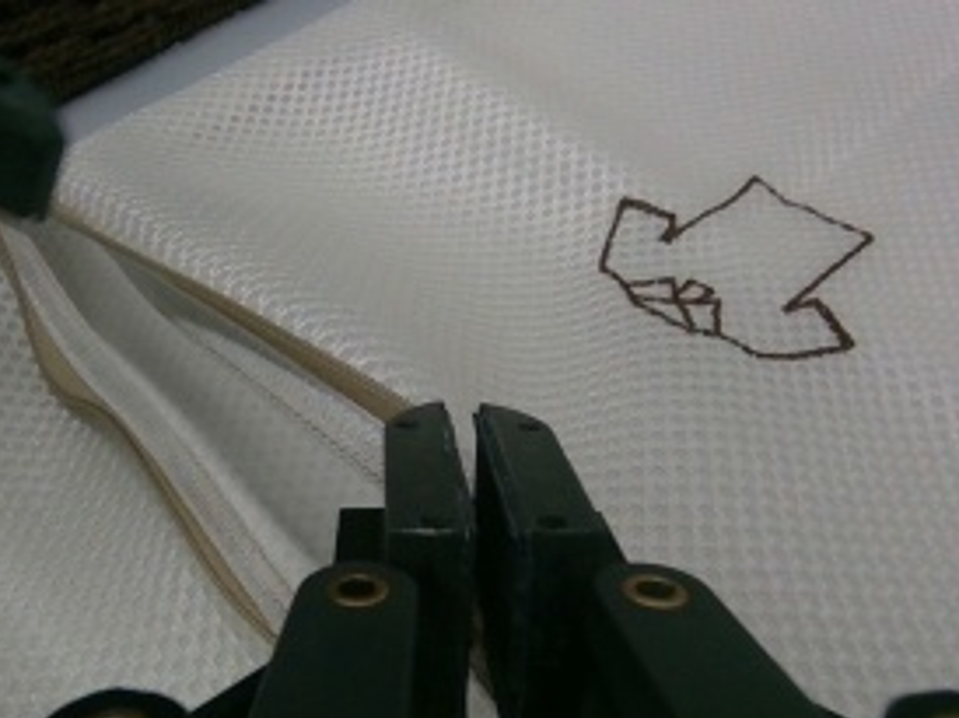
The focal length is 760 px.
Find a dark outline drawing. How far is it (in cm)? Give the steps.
Position in the image: (733, 278)
Opposite edges: (616, 217), (818, 288)
Size in pixels = √((818 - 616)² + (288 - 217)²) = 214 px
True size ≈ 4.8 cm
Depth = focal length · true size / size in pixels = 760 · 4.8 / 214 = 17.0 cm
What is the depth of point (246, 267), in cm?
17.5
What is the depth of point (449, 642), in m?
0.08
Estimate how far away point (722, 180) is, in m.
0.19
